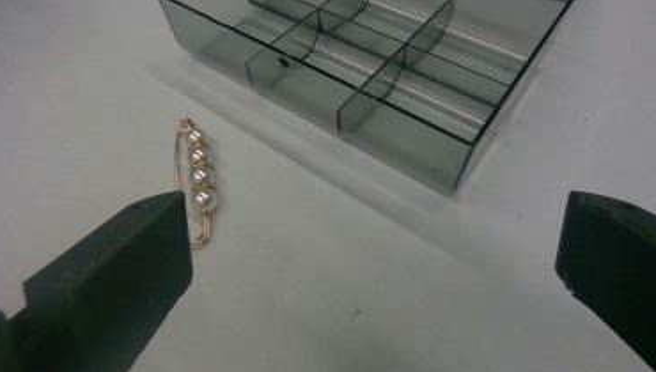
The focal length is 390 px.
I'd like to know the distance between the box seen at 378,48 and the spot at pixel 20,153. Give it in millimeters.
Answer: 207
Say the depth of the clip seen at 197,179. Give it in millimeters.
Answer: 180
Next, the distance between the spot at pixel 68,84 and the clip seen at 197,179. Give it in millimeters.
Answer: 125
Is the spot at pixel 272,261 nearer the camera than the box seen at 378,48 is? (Y/N)
Answer: Y
Estimate how far from the lens the spot at pixel 20,153 is. Give it in millimeters.
Answer: 204
the depth at the spot at pixel 133,215? Give it in millimeters.
Answer: 76
